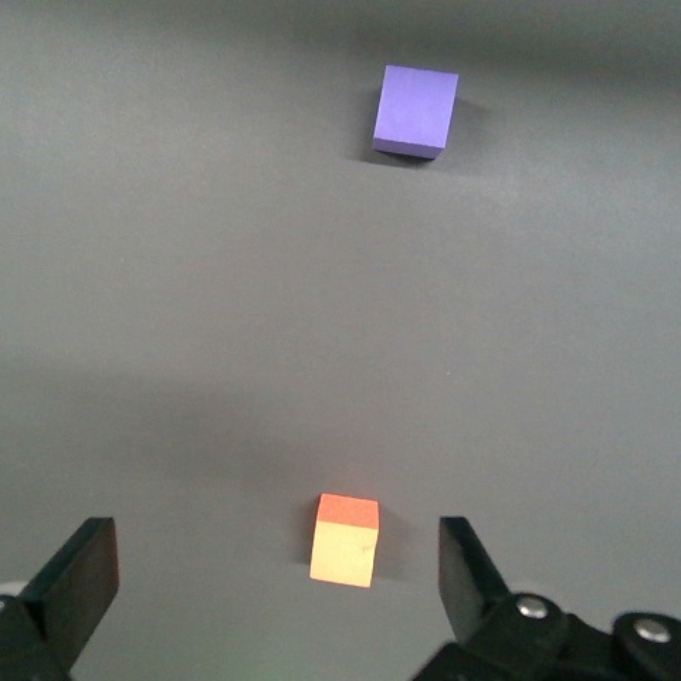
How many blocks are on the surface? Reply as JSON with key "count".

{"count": 2}

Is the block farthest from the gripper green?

No, it's purple.

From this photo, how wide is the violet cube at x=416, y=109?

6.2 cm

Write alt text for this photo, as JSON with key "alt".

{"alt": "A black gripper over a plain grey surface, with an orange and yellow block near its jaws and a purple block farther away."}

